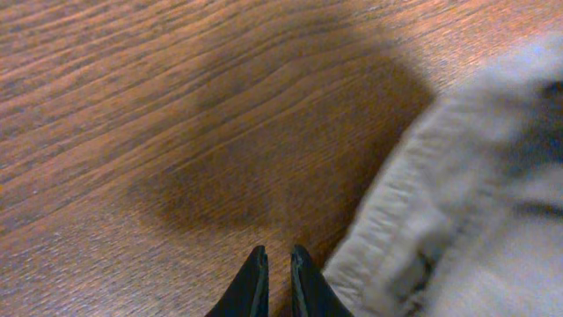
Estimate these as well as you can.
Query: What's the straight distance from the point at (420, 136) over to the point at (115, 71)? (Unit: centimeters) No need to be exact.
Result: 12 cm.
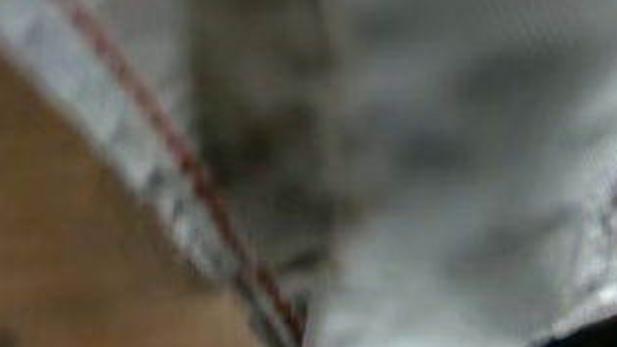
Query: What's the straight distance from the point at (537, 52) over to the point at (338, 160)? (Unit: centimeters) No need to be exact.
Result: 3 cm.
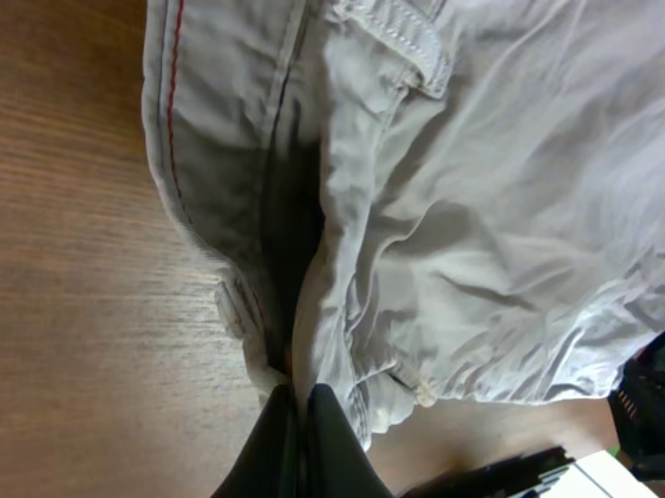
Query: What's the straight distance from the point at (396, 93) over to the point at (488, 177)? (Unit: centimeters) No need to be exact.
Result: 8 cm.
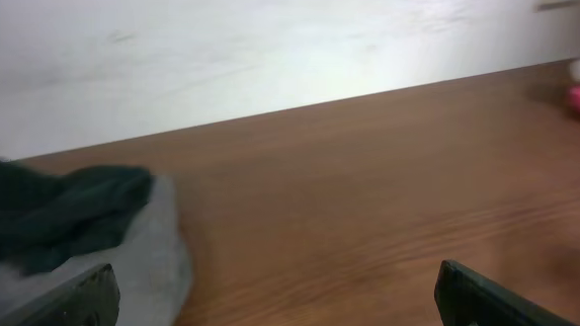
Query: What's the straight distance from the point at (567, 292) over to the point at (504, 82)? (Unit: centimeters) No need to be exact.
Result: 58 cm.
